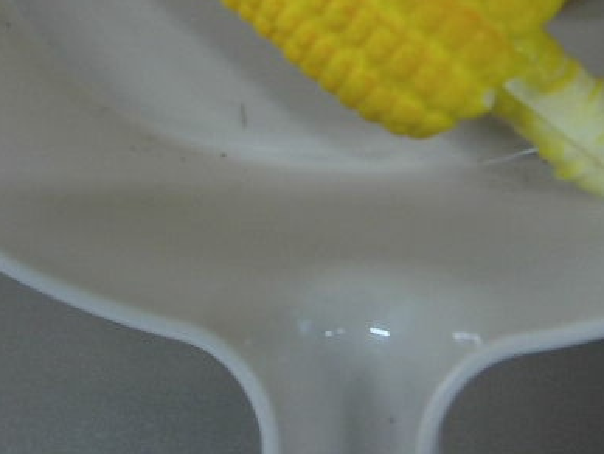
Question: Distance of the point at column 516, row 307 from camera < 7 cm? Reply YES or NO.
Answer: NO

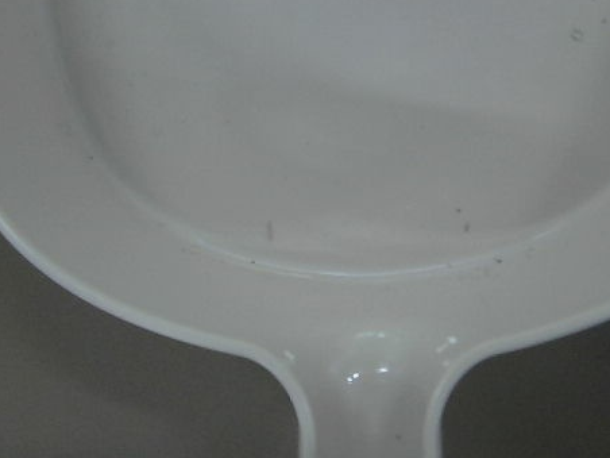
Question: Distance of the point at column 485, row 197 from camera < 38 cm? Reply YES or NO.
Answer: YES

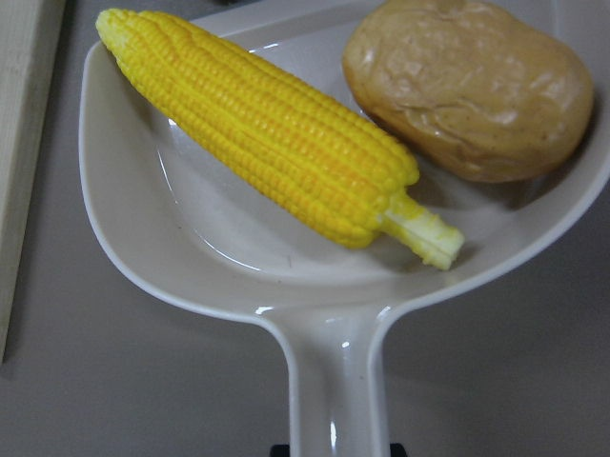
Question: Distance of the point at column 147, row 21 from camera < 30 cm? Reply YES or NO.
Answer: YES

